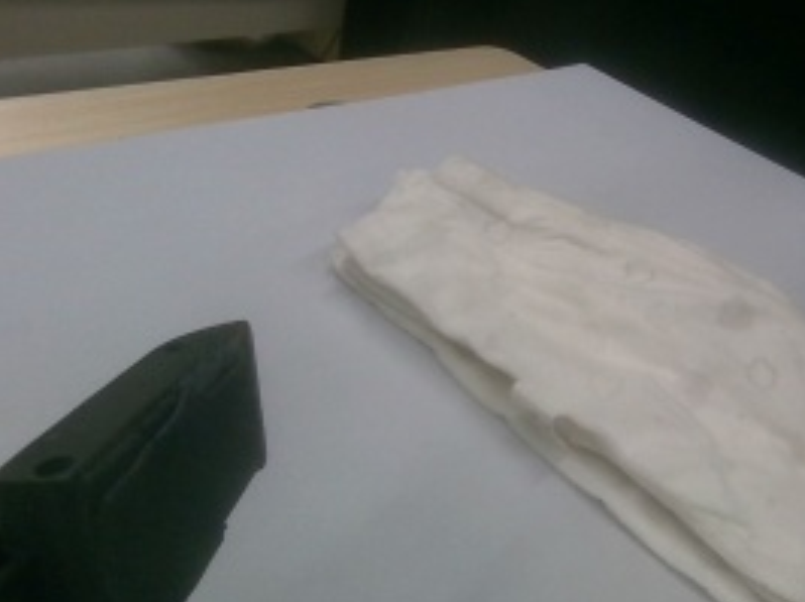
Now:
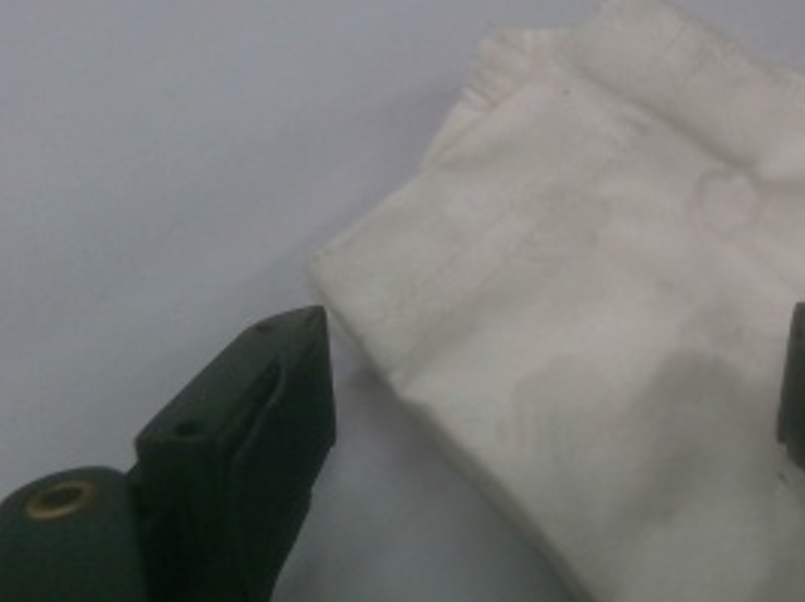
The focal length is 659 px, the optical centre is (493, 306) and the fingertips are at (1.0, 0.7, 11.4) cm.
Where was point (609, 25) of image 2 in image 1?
[448, 168]
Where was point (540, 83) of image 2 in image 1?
[420, 186]
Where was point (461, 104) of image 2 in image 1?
[386, 187]
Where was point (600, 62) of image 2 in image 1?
[444, 179]
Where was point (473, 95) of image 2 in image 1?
[391, 184]
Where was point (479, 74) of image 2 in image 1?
[396, 182]
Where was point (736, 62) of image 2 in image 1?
[500, 182]
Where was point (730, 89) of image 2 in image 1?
[496, 191]
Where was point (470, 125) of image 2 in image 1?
[390, 193]
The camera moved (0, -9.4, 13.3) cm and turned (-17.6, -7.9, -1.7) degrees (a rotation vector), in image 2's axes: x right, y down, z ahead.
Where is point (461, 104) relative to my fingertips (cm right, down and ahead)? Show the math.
Same point in image 1: (386, 187)
Lens distortion: small
With the camera's turn undone = (386, 187) rotated by (17.6, 7.9, 1.7) degrees = (479, -41)
Disparity in y = -41 - 104 = -145 px
Pixels from centre = -41 - 306 = -347 px
Depth = (focal length * move down - pixels from centre * move ahead) / disparity = (659 * (-9.4) - (-347) * 13.3) / (-145) = (-6194.6 - (-4615.1)) / (-145) = -1579.5 / (-145) = 10.9 cm
Right of the camera = (x - centre x) * depth / focal length = (461 - 493) * 10.9 / 659 = -0.5 cm
Down from the camera = (y - centre y) * depth / focal length = (104 - 306) * 10.9 / 659 = -3.3 cm
Offset = (right, down, depth) - fingertips = (-0.5, -3.3, 10.9) - (1.0, 0.7, 11.4) = (-1.5, -4.0, -0.5) cm
If I closed now, would that point be between the fingertips? no
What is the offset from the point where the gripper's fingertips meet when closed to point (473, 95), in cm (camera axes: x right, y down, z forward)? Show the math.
Same point in image 1: (391, 184)
Lens distortion: small
With the camera's turn undone = (391, 184) rotated by (17.6, 7.9, 1.7) degrees = (484, -45)
Disparity in y = -45 - 95 = -140 px
Pixels from centre = -45 - 306 = -351 px
Depth = (focal length * move down - pixels from centre * move ahead) / disparity = (659 * (-9.4) - (-351) * 13.3) / (-140) = (-6194.6 - (-4668.3)) / (-140) = -1526.3 / (-140) = 10.9 cm
Right of the camera = (x - centre x) * depth / focal length = (473 - 493) * 10.9 / 659 = -0.3 cm
Down from the camera = (y - centre y) * depth / focal length = (95 - 306) * 10.9 / 659 = -3.5 cm
Offset = (right, down, depth) - fingertips = (-0.3, -3.5, 10.9) - (1.0, 0.7, 11.4) = (-1.3, -4.2, -0.5) cm
If I closed now, would that point be between the fingertips? no
